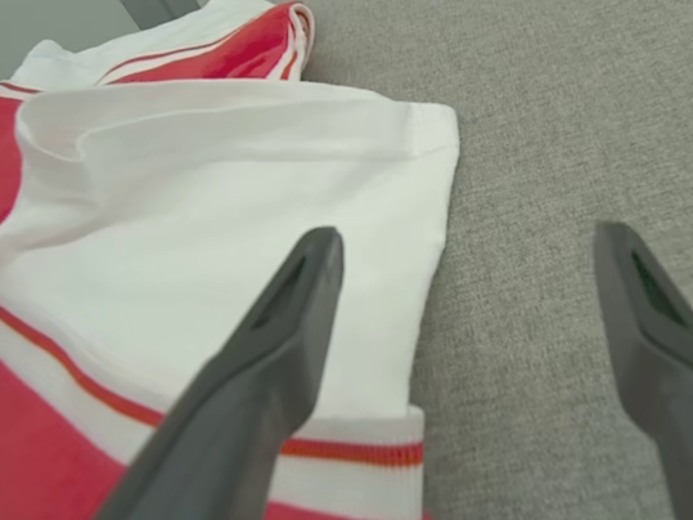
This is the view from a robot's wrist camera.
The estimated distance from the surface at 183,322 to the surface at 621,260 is 11 centimetres.
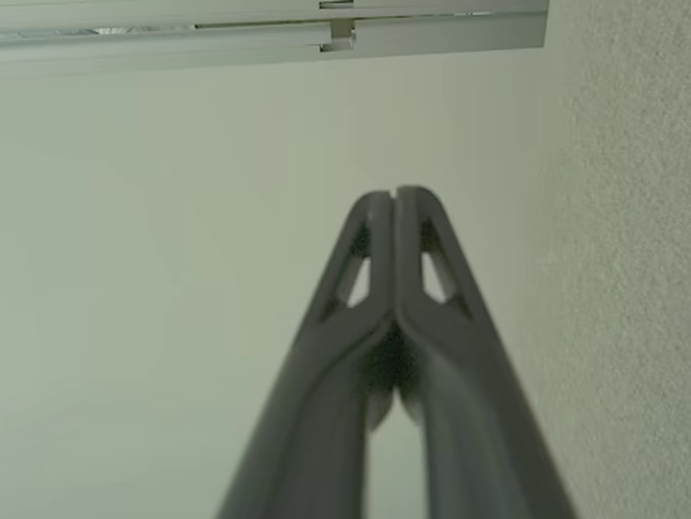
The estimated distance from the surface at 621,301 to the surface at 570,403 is 10 centimetres.
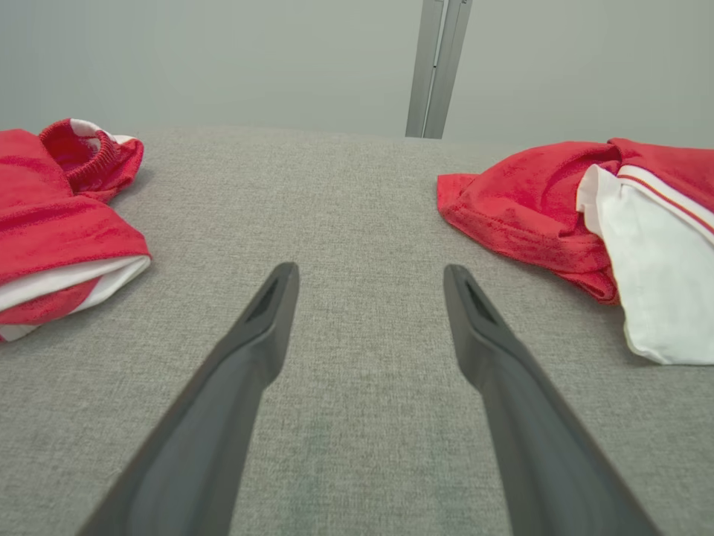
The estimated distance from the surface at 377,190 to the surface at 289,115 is 48 centimetres.
